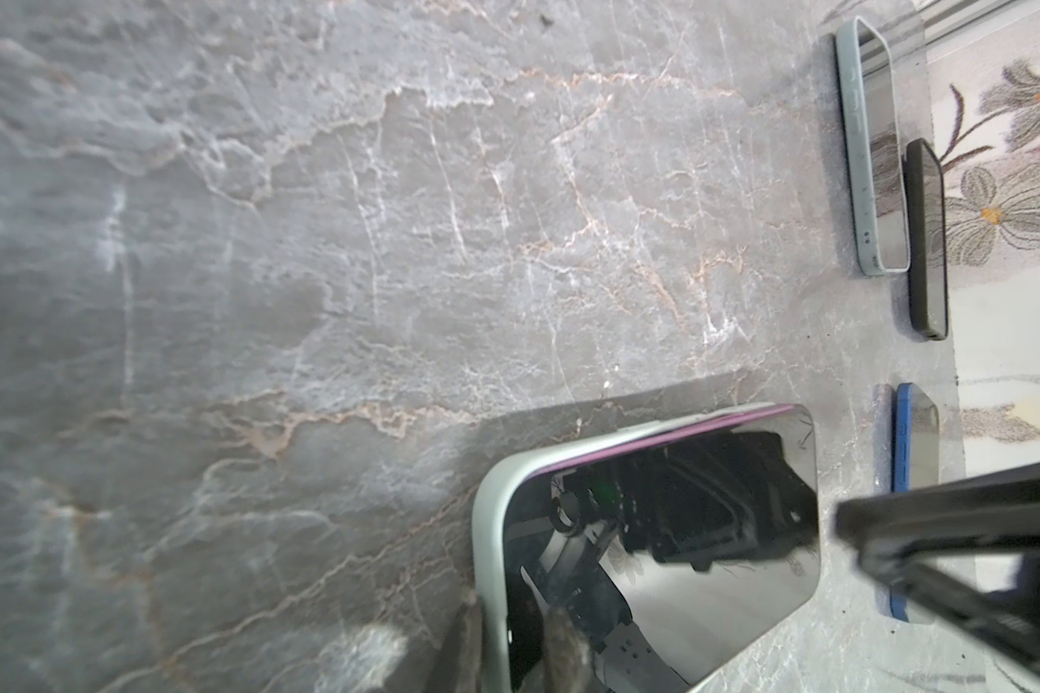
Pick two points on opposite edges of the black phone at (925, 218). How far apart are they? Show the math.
True size ≈ 15.6 cm
Edge pixels: (922, 138), (930, 338)
Size in the image = √((930 - 922)² + (338 - 138)²) = 200 px
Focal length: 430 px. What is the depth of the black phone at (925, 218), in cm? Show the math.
Distance from the camera = focal length · true size / size in the image = 430 · 15.6 / 200 = 33.5 cm
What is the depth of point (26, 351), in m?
0.061
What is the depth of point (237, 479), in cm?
7.5
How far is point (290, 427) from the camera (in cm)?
8.0
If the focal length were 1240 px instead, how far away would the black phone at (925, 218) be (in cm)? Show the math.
Distance from the camera = focal length · true size / size in the image = 1240 · 15.6 / 200 = 96.7 cm
